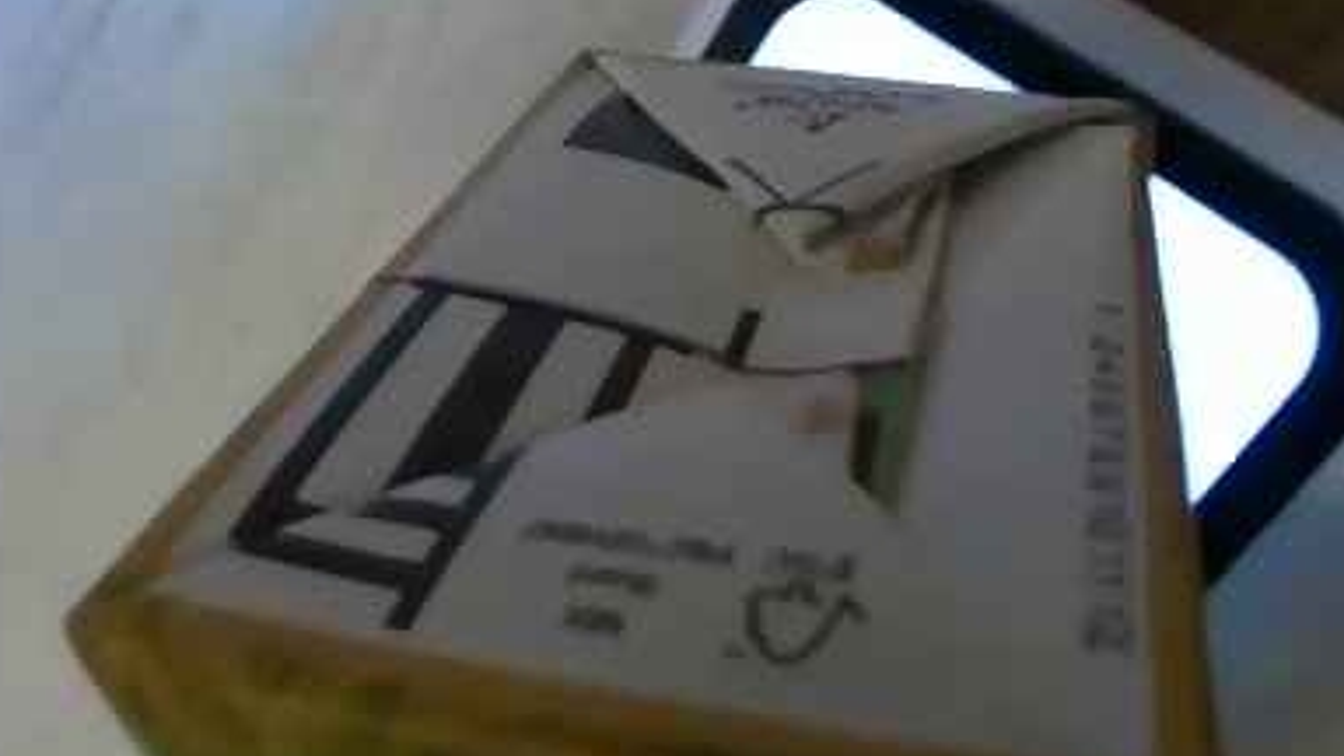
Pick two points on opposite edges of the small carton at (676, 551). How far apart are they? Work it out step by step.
Actual span ≈ 5.4 cm
Edges: (131, 551), (1195, 551)
Span in pixels = 1195 - 131 = 1064 px
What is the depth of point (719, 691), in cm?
4.9
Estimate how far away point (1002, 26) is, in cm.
12.8
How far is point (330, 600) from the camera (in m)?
0.054
